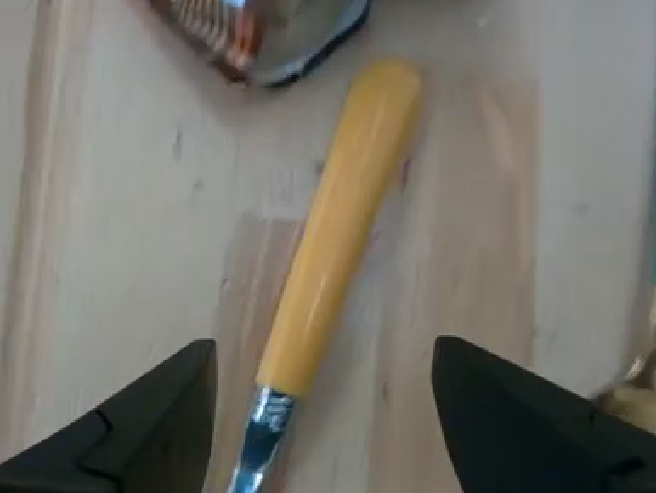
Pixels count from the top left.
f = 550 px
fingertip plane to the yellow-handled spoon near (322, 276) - 0.035 meters
